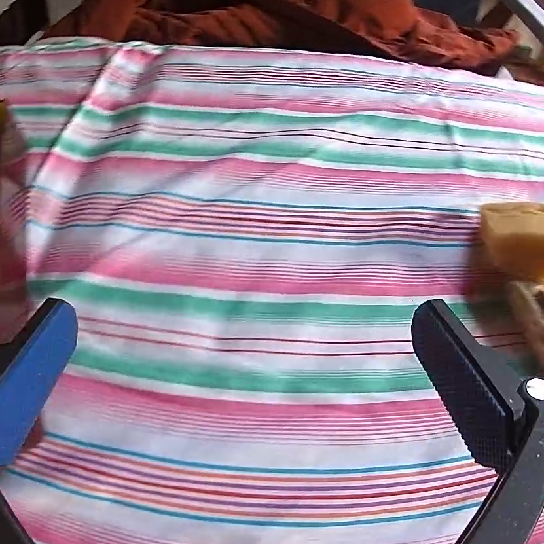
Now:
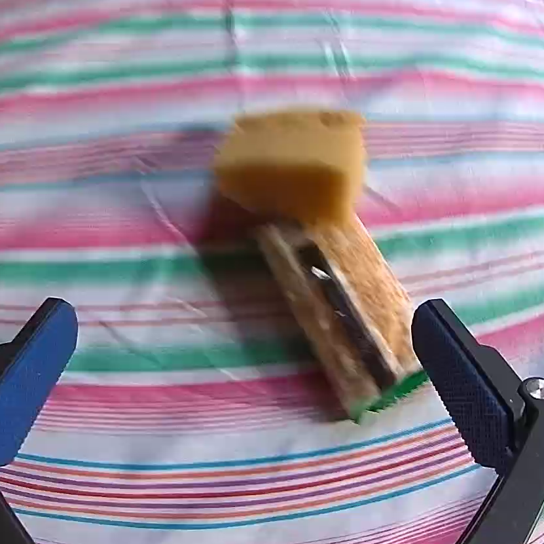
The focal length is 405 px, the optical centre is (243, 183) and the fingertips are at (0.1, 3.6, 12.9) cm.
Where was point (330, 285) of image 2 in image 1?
out of view
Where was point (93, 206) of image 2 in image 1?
[382, 263]
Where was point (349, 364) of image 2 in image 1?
out of view
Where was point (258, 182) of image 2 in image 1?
[521, 247]
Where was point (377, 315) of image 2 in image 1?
out of view
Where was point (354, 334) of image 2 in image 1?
out of view
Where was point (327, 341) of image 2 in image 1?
out of view
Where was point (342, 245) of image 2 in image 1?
out of view
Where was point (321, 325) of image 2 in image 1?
out of view
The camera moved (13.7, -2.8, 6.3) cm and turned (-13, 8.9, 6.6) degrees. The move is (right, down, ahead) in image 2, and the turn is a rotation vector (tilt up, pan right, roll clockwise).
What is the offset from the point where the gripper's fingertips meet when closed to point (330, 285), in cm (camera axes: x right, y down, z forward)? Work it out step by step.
In image 1: out of view, so can't triangulate
Depth ≈ 17.4 cm
Right of the camera ≈ 3.9 cm
Down from the camera ≈ 4.5 cm
Offset = (right, down, depth) - fingertips = (3.9, 4.5, 17.4) - (0.1, 3.6, 12.9) = (3.8, 0.9, 4.5) cm
Between the fingers? no
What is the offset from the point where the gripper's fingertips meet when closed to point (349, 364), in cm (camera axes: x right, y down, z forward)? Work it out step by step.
In image 1: out of view, so can't triangulate
Depth ≈ 15.7 cm
Right of the camera ≈ 4.6 cm
Down from the camera ≈ 7.8 cm
Offset = (right, down, depth) - fingertips = (4.6, 7.8, 15.7) - (0.1, 3.6, 12.9) = (4.5, 4.2, 2.8) cm
Between the fingers? no
